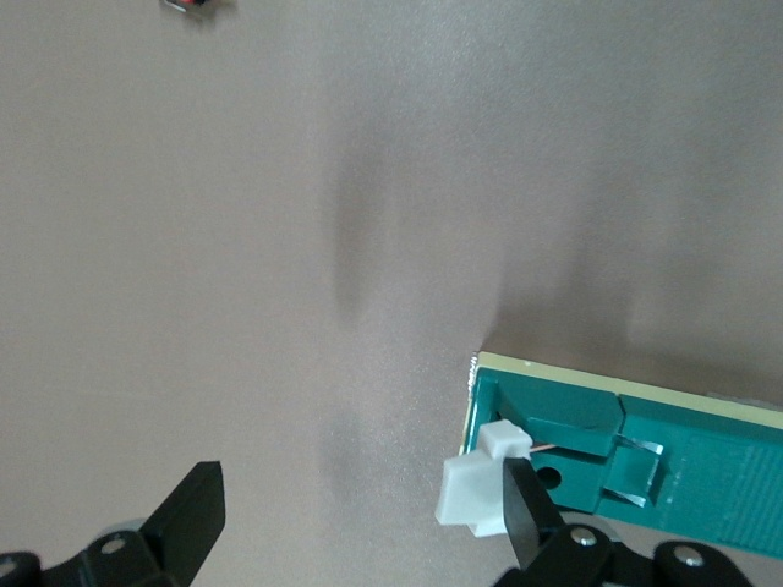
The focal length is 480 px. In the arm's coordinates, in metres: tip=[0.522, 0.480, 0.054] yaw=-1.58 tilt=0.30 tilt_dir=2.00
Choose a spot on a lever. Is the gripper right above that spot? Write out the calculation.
Lever: pixel (476, 493)
Where the gripper would land: (401, 400)
Offset right in the image ≈ 0.039 m
Offset up in the image ≈ -0.002 m
Image right, in the arm's axes = (cos(yaw), sin(yaw)) = (cos(-1.58), sin(-1.58)) = (-0.009, -1.000)
Image up, in the arm's axes = (-sin(yaw), cos(yaw)) = (1.000, -0.009)
Move = offset right × image right + offset up × image up = 0.039 × (-0.009, -1.000) + (-0.002) × (1.000, -0.009) = (-0.002, -0.039) m
New position = tip + move = (0.522, 0.480) + (-0.002, -0.039) = (0.520, 0.441) m
Distance to move = √((-0.002)² + (-0.039)²) = 0.039 m
Lined up (within 0.02 m)? 0.039 ≥ 0.02, so no
